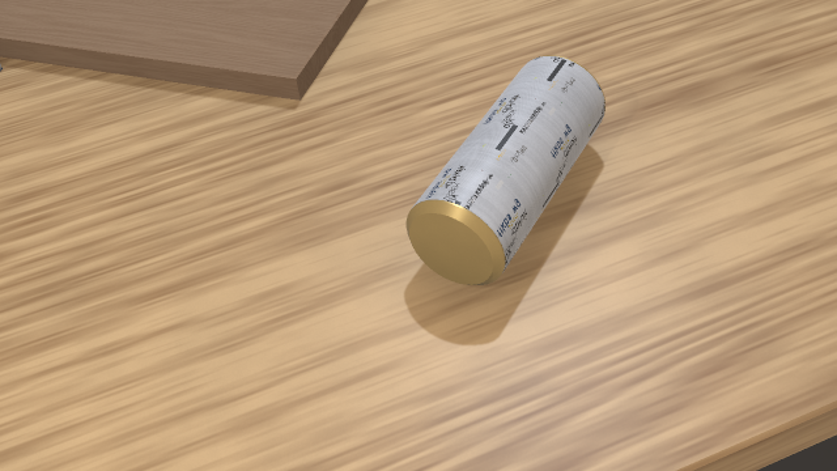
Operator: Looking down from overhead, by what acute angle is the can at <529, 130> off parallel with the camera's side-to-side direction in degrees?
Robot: 60
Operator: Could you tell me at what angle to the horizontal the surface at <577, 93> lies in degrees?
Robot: 40
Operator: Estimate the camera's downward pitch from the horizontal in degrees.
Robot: 45
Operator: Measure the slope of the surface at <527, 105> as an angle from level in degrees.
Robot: 2
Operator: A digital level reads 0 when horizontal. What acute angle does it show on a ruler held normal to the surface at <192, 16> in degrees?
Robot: 90
